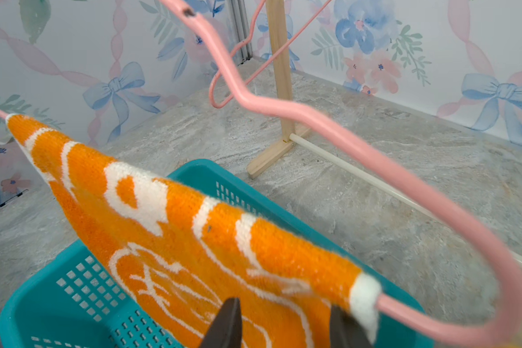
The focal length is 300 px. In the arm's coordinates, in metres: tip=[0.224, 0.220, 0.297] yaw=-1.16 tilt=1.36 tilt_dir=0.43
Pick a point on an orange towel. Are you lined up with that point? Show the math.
Orange towel: at (184, 250)
Where the gripper would land if lowered vertically: (295, 313)
Offset right in the picture ≈ -0.047 m
Offset up in the picture ≈ 0.027 m
Picture right, in the arm's axes = (cos(yaw), sin(yaw)) = (cos(-1.16), sin(-1.16)) = (0.399, -0.917)
Picture up, in the arm's axes = (-sin(yaw), cos(yaw)) = (0.917, 0.399)
Move = offset right · picture right + offset up · picture up = -0.047 · (0.399, -0.917) + 0.027 · (0.917, 0.399) = (0.006, 0.054) m
Target = tip + move = (0.224, 0.220) + (0.006, 0.054) = (0.230, 0.274) m
Length of the move = √(0.006² + 0.054²) = 0.054 m
Lined up (within 0.02 m)? 0.054 ≥ 0.02, so no
